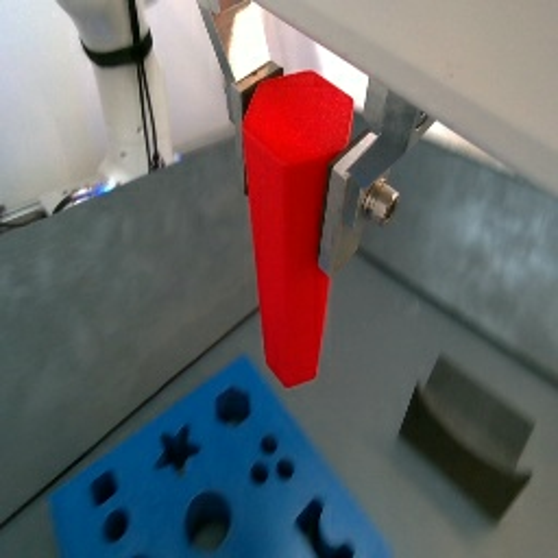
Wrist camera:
The scene depth at the spot at pixel (x=129, y=83) is 52.9 cm.
The distance from the camera to the spot at pixel (x=511, y=251) is 54.5 cm.
The camera sees the spot at pixel (x=469, y=369) at a depth of 50.3 cm.
